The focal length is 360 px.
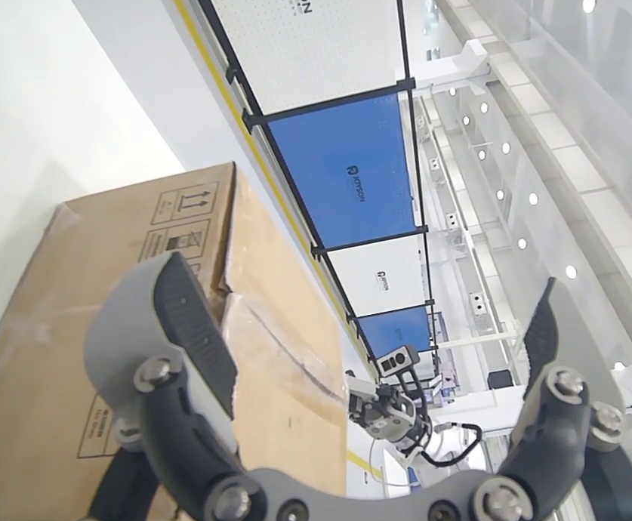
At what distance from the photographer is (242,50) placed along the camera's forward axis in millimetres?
2209

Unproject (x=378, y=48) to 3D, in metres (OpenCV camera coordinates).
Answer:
(0.376, -1.292, 2.151)

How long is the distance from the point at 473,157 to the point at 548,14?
135.70 inches

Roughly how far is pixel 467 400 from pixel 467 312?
5.602 feet

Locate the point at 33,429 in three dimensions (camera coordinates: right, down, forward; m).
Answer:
(-0.169, 0.101, 0.229)

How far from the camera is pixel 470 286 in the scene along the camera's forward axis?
7085 millimetres

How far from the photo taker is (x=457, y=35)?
24.566 ft

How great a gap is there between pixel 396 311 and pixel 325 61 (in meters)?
3.216

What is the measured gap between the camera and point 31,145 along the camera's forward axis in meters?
0.317

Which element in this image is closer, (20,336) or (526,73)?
(20,336)

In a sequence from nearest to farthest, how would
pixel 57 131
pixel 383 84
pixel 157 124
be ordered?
pixel 57 131 → pixel 157 124 → pixel 383 84

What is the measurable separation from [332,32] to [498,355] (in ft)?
22.779

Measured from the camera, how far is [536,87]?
24.855ft

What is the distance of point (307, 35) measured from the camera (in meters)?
2.116

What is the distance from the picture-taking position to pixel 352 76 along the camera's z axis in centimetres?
229.8

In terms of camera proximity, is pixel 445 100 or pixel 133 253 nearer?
pixel 133 253

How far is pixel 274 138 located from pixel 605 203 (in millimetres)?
7094

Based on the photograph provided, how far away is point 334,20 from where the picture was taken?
6.704 ft

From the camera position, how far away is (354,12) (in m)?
2.000

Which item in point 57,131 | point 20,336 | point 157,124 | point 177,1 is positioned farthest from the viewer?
point 177,1

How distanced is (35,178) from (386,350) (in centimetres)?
560.4

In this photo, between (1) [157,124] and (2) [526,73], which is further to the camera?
(2) [526,73]

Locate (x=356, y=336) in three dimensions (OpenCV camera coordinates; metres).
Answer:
(0.587, 1.080, 5.097)
